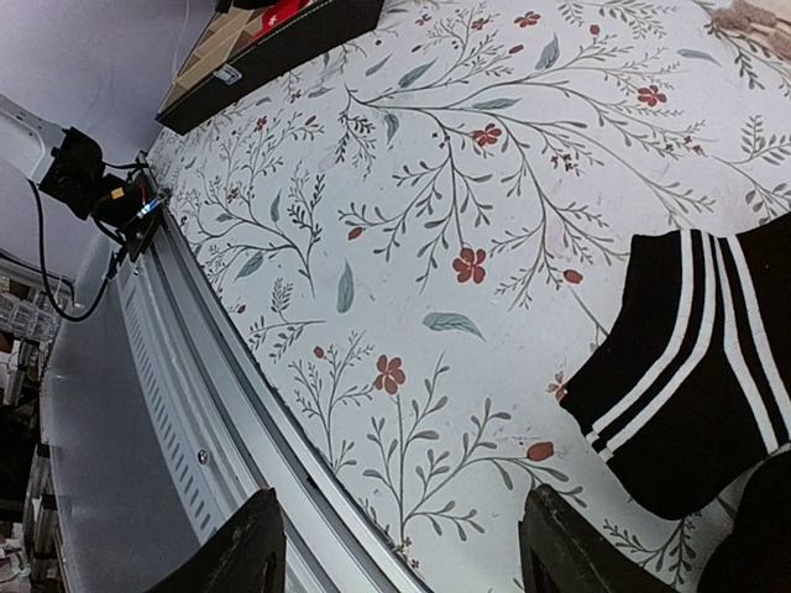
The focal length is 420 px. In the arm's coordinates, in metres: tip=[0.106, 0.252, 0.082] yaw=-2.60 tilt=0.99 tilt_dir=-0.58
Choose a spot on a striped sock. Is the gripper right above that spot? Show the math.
Striped sock: at (680, 400)
Going straight down, the gripper lands at: (506, 488)
Gap right in the picture ≈ 0.069 m
Gap up in the picture ≈ 0.022 m
Picture right, in the arm's axes = (cos(yaw), sin(yaw)) = (cos(-2.60), sin(-2.60)) = (-0.857, -0.516)
Picture up, in the arm's axes = (-sin(yaw), cos(yaw)) = (0.516, -0.857)
Move = gap right × picture right + gap up × picture up = 0.069 × (-0.857, -0.516) + 0.022 × (0.516, -0.857) = (-0.048, -0.054) m
Target = tip + move = (0.106, 0.252) + (-0.048, -0.054) = (0.058, 0.198) m
Length of the move = √((-0.048)² + (-0.054)²) = 0.072 m
Lined up (within 0.02 m)? 0.072 ≥ 0.02, so no
